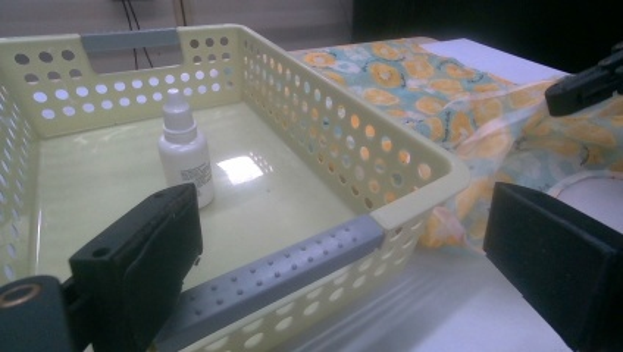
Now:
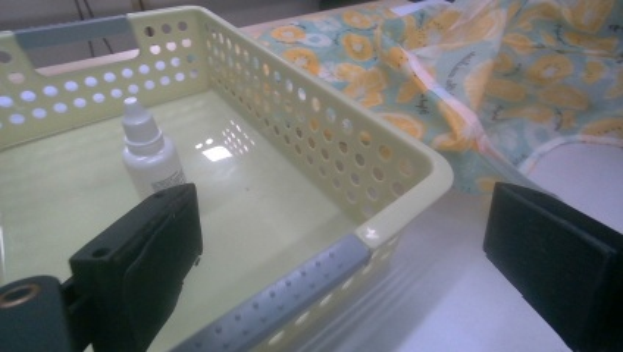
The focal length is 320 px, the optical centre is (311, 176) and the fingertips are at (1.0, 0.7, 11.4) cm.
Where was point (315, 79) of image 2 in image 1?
[342, 89]
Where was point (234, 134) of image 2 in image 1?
[260, 141]
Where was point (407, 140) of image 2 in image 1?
[427, 143]
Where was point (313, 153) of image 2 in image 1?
[335, 160]
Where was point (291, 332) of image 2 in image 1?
[299, 320]
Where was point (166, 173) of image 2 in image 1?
[195, 163]
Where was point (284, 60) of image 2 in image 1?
[315, 72]
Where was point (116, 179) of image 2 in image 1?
[147, 171]
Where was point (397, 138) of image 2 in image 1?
[417, 142]
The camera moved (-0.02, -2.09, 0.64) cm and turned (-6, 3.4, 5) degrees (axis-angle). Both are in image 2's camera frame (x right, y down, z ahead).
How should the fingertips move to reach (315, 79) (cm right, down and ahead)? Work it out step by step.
Same point in image 1: (342, 89)
Lens distortion: small
Corrected for the turn = (342, 89) rotated by (6, -3.4, -5) degrees = (314, 51)
Parallax in y = 51 − 79 = -28 px
Pixels from centre = 51 − 176 = -125 px
Depth = (focal length × move down − pixels from centre × move ahead) ÷ parallax = (320 × (-2.09) − (-125) × 0.64) ÷ (-28) = (-668.8 − (-80)) ÷ (-28) = -588.8 ÷ (-28) = 21.0 cm
Right of the camera = (x − centre x) × depth ÷ focal length = (315 − 311) × 21.0 ÷ 320 = 0.3 cm
Down from the camera = (y − centre y) × depth ÷ focal length = (79 − 176) × 21.0 ÷ 320 = -6.4 cm
From the fingertips = (right, down, depth) − fingertips = (0.3, -6.4, 21.0) − (1.0, 0.7, 11.4) = (-0.7, -7.1, 9.6) cm
Between the fingers? no
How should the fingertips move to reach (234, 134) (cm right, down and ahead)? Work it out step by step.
Same point in image 1: (260, 141)
Lens distortion: small
Corrected for the turn = (260, 141) rotated by (6, -3.4, -5) degrees = (235, 112)
Parallax in y = 112 − 134 = -22 px
Pixels from centre = 112 − 176 = -64 px
Depth = (focal length × move down − pixels from centre × move ahead) ÷ parallax = (320 × (-2.09) − (-64) × 0.64) ÷ (-22) = (-668.8 − (-40.96)) ÷ (-22) = -627.84 ÷ (-22) = 28.5 cm
Right of the camera = (x − centre x) × depth ÷ focal length = (234 − 311) × 28.5 ÷ 320 = -6.9 cm
Down from the camera = (y − centre y) × depth ÷ focal length = (134 − 176) × 28.5 ÷ 320 = -3.7 cm
From the fingertips = (right, down, depth) − fingertips = (-6.9, -3.7, 28.5) − (1.0, 0.7, 11.4) = (-7.9, -4.4, 17.1) cm
Between the fingers? no
